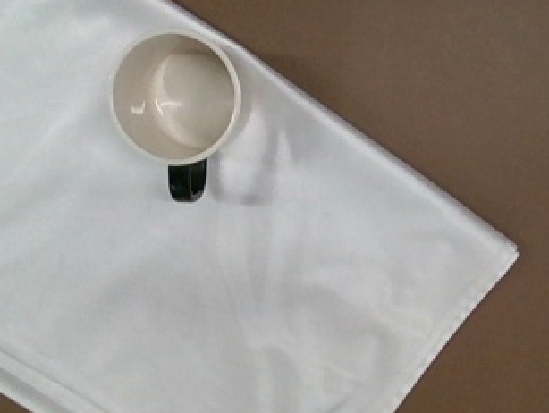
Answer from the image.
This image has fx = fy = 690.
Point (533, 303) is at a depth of 56.7 cm.
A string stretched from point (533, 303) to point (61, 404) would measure 41.6 cm.
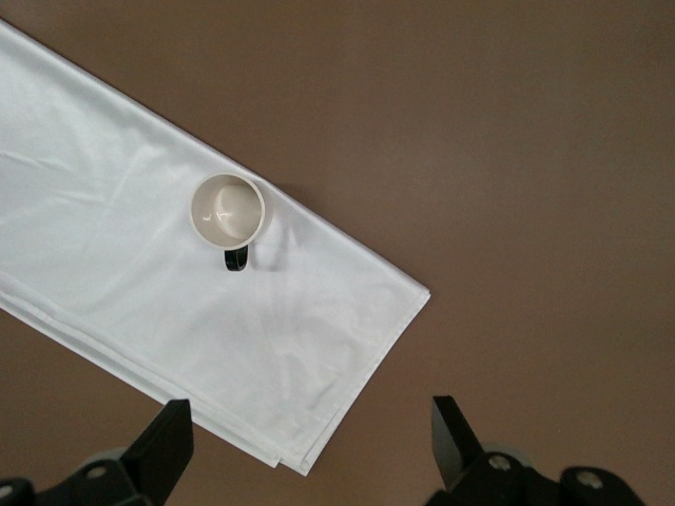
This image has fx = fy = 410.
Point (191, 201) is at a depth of 50.2 cm.
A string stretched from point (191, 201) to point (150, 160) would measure 12.5 cm.
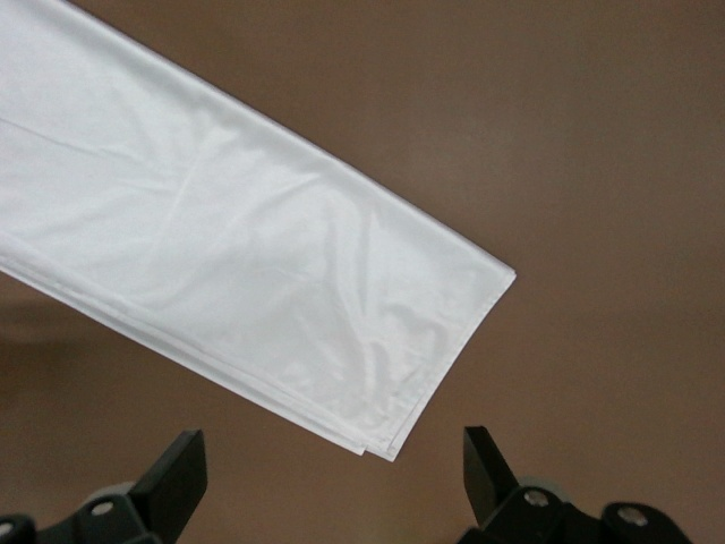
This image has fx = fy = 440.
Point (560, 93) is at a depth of 58.8 cm.
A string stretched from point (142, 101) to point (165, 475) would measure 57.5 cm.
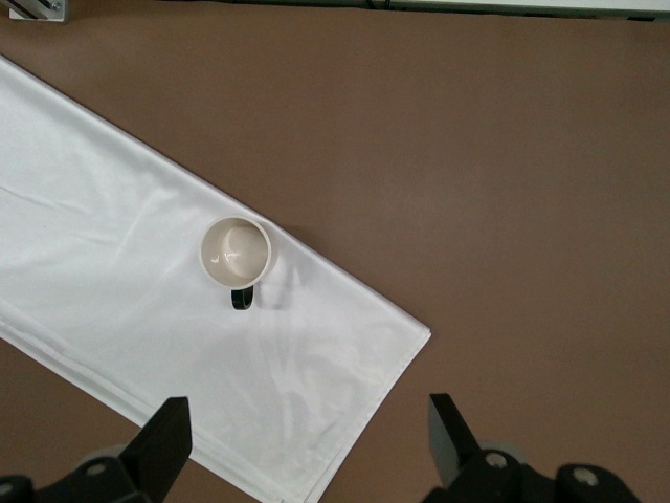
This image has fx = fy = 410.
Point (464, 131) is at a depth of 59.2 cm.
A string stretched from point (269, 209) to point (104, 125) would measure 27.3 cm.
